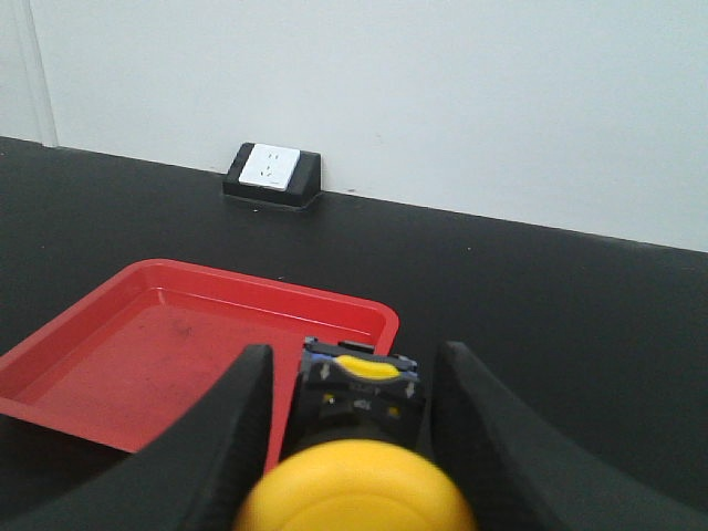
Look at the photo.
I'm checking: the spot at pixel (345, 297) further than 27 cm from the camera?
Yes
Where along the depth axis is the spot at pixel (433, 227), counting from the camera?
The spot at pixel (433, 227) is at a depth of 86.5 cm.
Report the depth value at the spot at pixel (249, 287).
From where the picture was taken, the spot at pixel (249, 287) is about 63.4 cm away.
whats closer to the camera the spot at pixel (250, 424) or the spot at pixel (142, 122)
In the depth comparison of the spot at pixel (250, 424) and the spot at pixel (142, 122), the closer one is the spot at pixel (250, 424).
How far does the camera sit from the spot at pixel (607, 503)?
The estimated depth of the spot at pixel (607, 503) from the camera is 6.7 cm.
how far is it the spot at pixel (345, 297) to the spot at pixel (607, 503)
A string stretched from the spot at pixel (345, 297) to the spot at pixel (607, 503) would measure 55.3 cm.
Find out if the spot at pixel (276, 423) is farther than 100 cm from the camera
No
